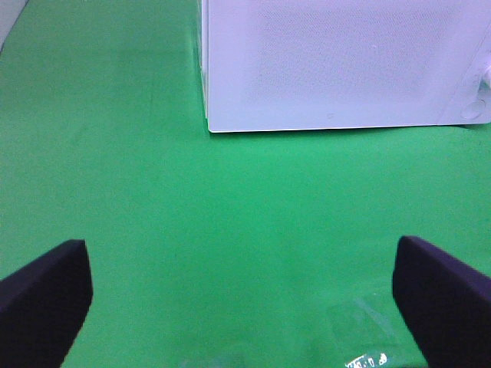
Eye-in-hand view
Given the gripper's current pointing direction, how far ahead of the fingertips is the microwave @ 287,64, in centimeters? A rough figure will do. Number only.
39

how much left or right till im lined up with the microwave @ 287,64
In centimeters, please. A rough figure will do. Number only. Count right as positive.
6

